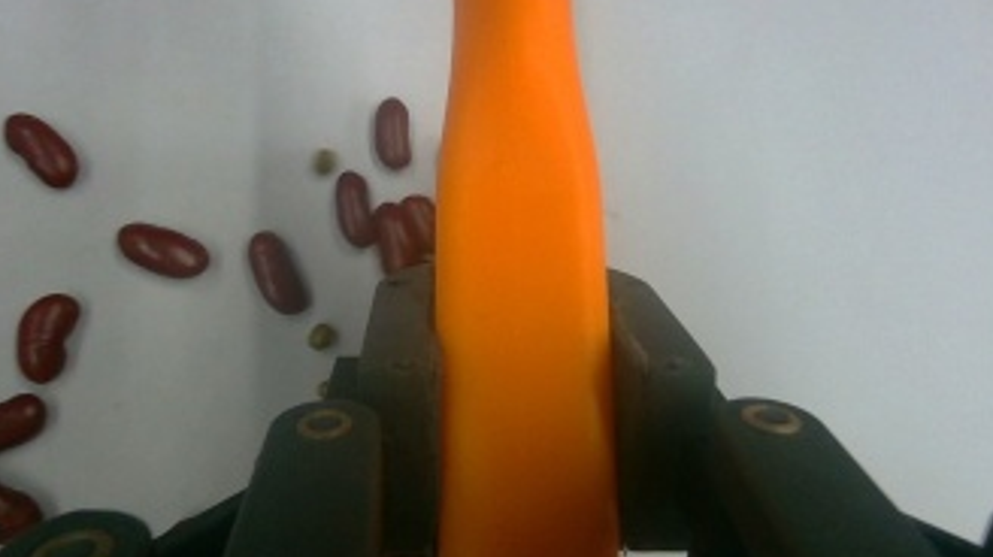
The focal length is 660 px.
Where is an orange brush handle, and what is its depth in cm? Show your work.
Location: (528, 534)
Opposite edges: (437, 331), (606, 329)
Apparent span = √((606 − 437)² + (331 − 329)²) = 169 px
Real span ≈ 1.8 cm
Depth = focal length × real span ÷ apparent span = 660 × 1.8 ÷ 169 = 7.0 cm
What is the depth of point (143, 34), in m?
0.127
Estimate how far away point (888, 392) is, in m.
0.196
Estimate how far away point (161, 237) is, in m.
0.121
